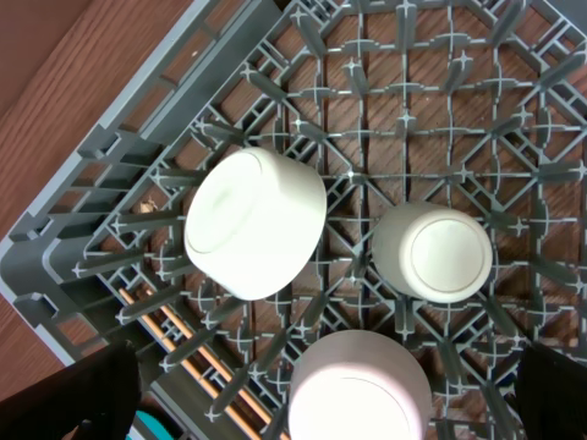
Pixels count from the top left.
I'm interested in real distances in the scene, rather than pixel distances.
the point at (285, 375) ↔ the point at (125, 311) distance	6 inches
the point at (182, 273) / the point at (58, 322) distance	4 inches
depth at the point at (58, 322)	14 inches
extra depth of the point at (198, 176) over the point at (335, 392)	3 inches
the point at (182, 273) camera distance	15 inches
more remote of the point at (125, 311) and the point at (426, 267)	The point at (125, 311)
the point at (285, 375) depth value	15 inches
